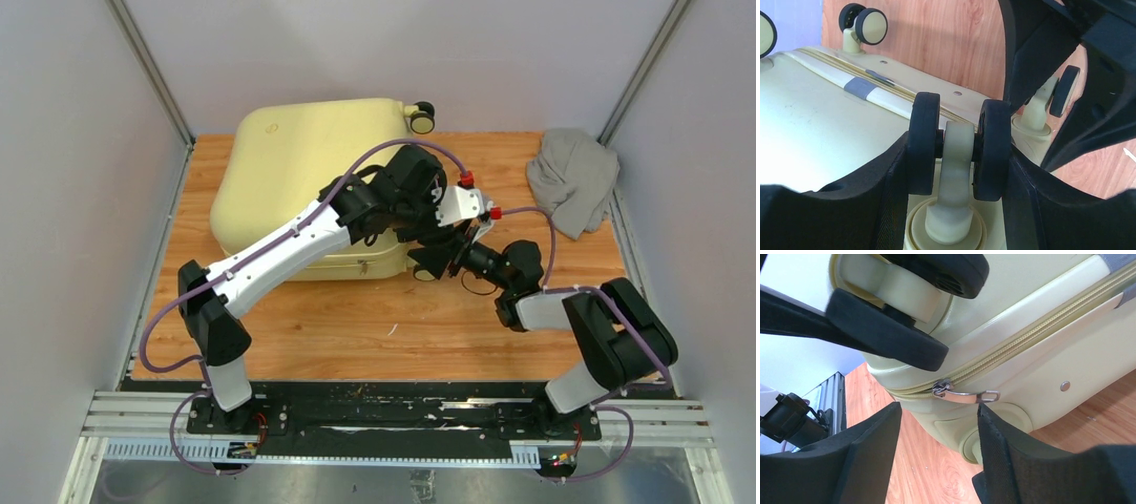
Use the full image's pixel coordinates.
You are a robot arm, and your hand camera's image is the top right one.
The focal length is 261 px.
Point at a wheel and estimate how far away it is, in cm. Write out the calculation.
Location: (924, 142)
Edge pixels: (917, 194), (927, 92)
Span in the image = sqrt((927 - 917)^2 + (194 - 92)^2) = 102 px
Physical span ≈ 5.0 cm
Distance from the camera = focal length * physical span / span in the image = 261 * 5.0 / 102 = 12.8 cm
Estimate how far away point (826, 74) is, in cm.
25.0
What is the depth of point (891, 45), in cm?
45.7
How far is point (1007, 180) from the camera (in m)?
0.111
